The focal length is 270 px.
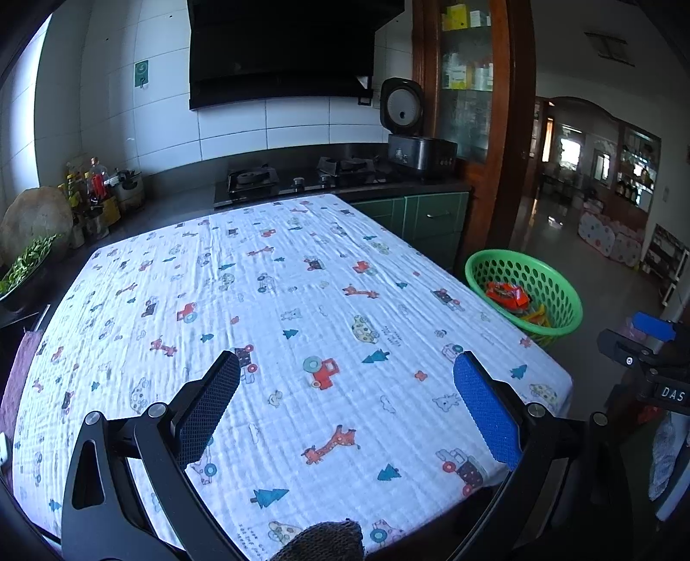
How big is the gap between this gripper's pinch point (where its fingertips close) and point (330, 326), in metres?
0.197

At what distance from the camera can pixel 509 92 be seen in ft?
2.538

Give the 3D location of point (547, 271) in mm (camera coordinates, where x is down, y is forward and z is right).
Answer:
(-17, 487, 460)

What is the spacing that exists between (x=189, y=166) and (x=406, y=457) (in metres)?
1.327

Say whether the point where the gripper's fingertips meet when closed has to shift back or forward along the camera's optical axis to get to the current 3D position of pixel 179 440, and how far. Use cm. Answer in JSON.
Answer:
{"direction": "back", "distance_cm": 7.4}

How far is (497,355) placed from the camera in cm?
27.7

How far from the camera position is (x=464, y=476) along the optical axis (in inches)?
6.45

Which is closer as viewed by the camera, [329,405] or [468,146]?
[329,405]

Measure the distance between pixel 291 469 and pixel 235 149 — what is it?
1289 millimetres

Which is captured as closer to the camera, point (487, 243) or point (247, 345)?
point (247, 345)

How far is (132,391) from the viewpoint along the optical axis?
0.213m

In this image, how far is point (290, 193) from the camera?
34.57 inches

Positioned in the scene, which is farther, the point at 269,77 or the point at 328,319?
the point at 269,77

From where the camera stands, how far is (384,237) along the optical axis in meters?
0.539

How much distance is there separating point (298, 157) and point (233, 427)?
50.23 inches

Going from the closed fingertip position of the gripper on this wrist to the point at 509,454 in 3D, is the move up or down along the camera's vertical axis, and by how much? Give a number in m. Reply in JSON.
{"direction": "down", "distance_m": 0.018}

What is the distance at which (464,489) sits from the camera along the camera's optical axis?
15.3 cm

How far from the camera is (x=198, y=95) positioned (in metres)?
0.817

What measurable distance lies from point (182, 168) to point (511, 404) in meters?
1.362

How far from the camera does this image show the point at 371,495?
0.520 ft

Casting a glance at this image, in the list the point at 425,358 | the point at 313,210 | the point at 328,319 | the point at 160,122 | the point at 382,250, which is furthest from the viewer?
the point at 160,122

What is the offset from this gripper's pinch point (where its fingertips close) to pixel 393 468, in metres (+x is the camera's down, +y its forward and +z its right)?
(0.123, 0.047, 0.039)

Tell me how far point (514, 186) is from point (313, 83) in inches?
43.44

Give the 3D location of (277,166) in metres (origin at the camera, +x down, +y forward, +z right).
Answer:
(-0.552, 1.206, -0.344)

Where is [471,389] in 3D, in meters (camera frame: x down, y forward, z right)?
(0.045, 0.092, 0.050)

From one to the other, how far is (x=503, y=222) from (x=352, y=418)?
4.318 ft

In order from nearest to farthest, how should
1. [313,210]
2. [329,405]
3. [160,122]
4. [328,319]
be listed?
1. [329,405]
2. [328,319]
3. [313,210]
4. [160,122]
